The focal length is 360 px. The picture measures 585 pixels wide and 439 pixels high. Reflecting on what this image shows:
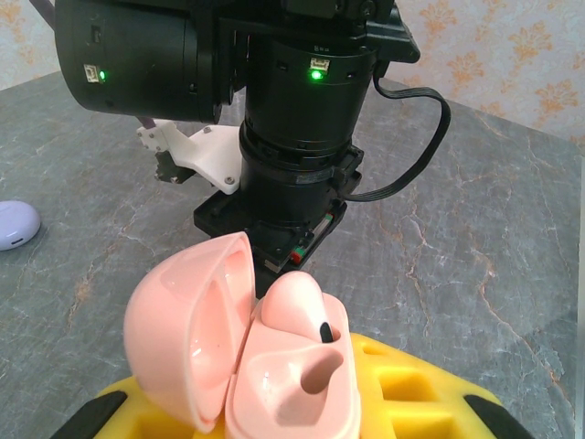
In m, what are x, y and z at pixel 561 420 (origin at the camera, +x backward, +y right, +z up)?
(-0.253, 0.193, -0.141)

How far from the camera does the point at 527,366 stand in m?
0.278

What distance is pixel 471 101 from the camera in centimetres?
61.8

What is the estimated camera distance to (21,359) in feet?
0.803

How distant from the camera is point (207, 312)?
63 millimetres

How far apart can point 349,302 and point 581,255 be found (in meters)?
0.261

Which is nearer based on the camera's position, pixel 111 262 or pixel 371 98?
pixel 111 262

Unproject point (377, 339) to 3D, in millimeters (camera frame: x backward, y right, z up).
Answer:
(-281, 70, -94)

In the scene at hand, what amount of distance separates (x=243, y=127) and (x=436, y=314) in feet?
0.746

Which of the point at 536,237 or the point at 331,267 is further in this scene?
the point at 536,237

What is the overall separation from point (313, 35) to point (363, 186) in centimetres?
28.8

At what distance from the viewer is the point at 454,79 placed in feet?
2.012

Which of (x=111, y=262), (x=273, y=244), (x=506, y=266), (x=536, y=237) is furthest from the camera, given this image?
(x=536, y=237)

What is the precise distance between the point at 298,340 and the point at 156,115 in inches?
5.00

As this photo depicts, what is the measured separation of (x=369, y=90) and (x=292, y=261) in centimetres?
45.6

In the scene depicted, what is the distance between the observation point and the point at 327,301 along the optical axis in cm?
8.1

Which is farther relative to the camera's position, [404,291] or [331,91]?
[404,291]

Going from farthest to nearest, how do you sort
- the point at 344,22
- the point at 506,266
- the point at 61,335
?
the point at 506,266, the point at 61,335, the point at 344,22

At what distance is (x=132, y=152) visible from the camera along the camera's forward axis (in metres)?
0.411

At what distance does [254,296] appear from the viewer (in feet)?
0.283

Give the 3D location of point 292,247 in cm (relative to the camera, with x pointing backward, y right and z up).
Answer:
(-20.3, 0.3, -1.5)

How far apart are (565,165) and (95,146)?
604 mm

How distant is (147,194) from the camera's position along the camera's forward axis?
367 millimetres
